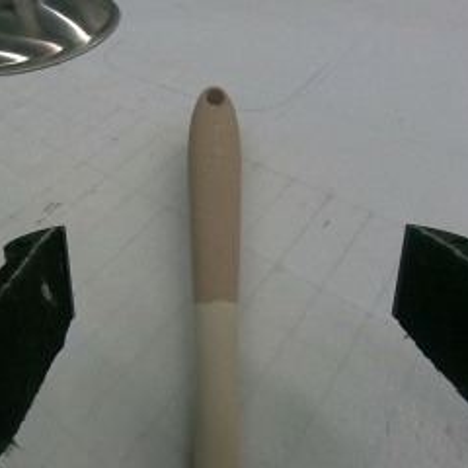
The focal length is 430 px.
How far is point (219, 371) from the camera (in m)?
0.142
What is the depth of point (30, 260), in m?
0.081
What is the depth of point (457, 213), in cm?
18.2
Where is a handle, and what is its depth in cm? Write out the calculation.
Location: (217, 242)
Endpoints: (194, 276), (238, 276)
Size in pixels = 238 - 194 = 44 px
Physical size ≈ 1.7 cm
Distance = focal length * physical size / size in pixels = 430 * 1.7 / 44 = 16.6 cm
